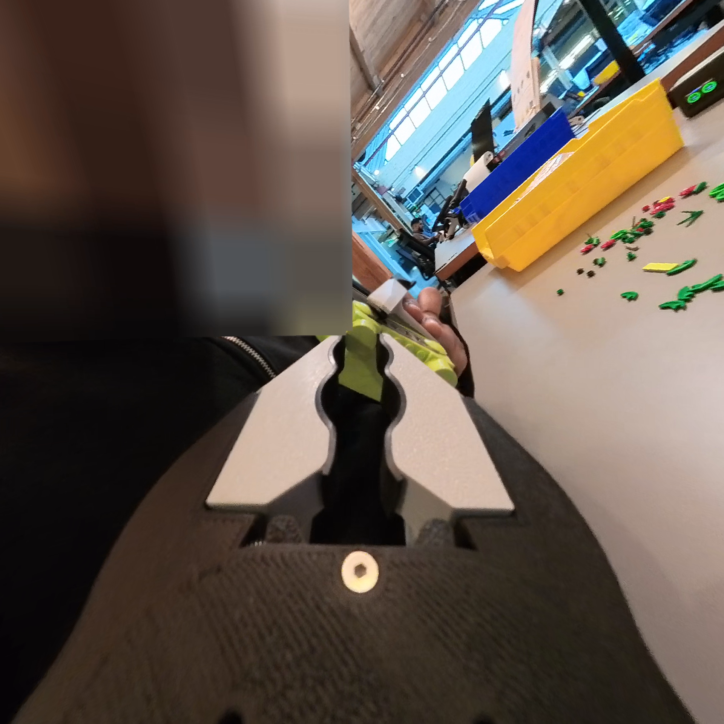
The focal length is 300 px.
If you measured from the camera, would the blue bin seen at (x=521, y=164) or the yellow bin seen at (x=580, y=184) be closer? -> The yellow bin, it seems.
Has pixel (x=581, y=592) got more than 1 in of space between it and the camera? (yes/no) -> Yes.
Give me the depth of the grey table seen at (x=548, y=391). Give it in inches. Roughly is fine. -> Its depth is about 10 in.
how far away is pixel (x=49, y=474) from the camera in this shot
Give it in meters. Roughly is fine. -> The camera is 0.15 m from pixel (x=49, y=474).
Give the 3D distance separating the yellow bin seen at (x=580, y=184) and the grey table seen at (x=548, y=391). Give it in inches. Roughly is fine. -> I get 17 in.
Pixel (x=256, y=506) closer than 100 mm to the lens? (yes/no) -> Yes.
